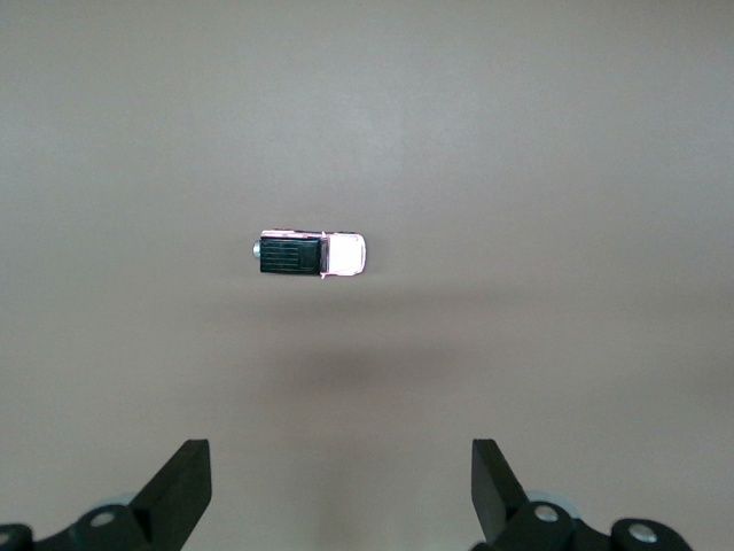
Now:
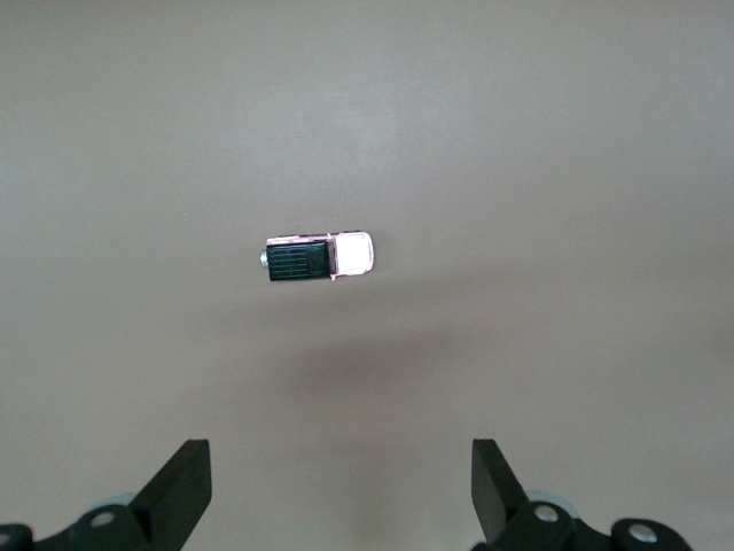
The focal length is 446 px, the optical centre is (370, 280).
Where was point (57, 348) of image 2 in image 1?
[44, 316]
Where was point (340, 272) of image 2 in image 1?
[330, 271]
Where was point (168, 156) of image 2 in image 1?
[174, 139]
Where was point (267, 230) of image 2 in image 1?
[264, 222]
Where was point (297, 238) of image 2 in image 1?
[292, 232]
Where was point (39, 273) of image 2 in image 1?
[34, 240]
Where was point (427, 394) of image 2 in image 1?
[404, 400]
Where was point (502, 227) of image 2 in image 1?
[496, 245]
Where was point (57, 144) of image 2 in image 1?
[67, 114]
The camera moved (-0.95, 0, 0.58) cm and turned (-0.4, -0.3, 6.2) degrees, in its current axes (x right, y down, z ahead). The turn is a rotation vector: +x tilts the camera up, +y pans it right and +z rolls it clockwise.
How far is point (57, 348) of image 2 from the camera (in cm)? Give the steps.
Same point in image 1: (44, 316)
Lens distortion: small
With the camera's turn undone = (44, 316) rotated by (0.4, 0.3, -6.2) degrees = (53, 347)
Shift in x = 53 - 57 = -4 px, too small to triangulate
Depth: about 57.2 cm
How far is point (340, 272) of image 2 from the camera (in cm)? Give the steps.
Same point in image 1: (330, 271)
Lens distortion: small
With the camera's turn undone = (330, 271) rotated by (0.4, 0.3, -6.2) degrees = (331, 272)
Shift in x = 331 - 340 = -9 px, too small to triangulate
Depth: about 53.6 cm
